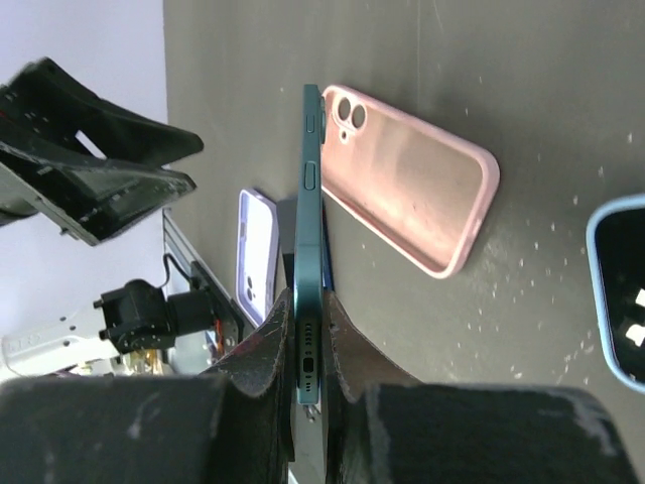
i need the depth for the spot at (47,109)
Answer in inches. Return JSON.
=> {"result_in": 10.9}
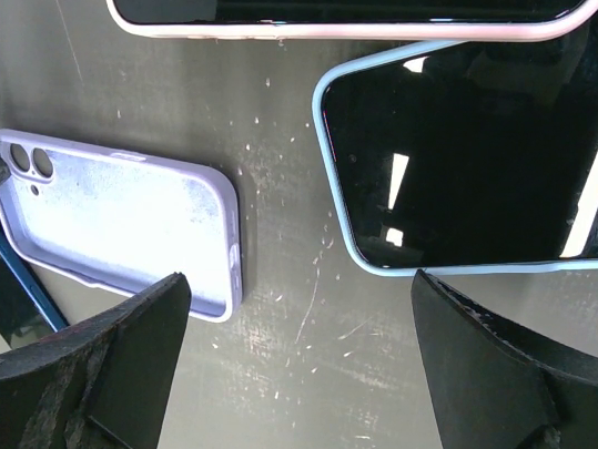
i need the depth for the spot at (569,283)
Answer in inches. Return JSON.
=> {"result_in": 5.6}
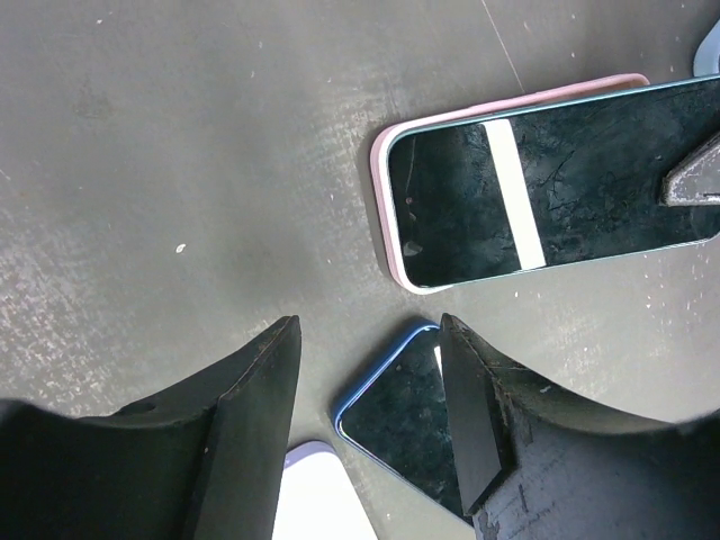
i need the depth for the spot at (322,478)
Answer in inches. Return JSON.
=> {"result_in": 8.4}
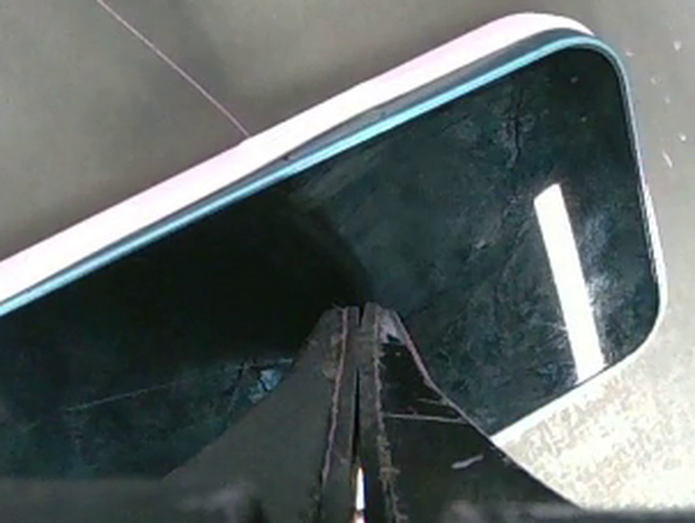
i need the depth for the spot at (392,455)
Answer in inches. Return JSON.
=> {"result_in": 3.4}
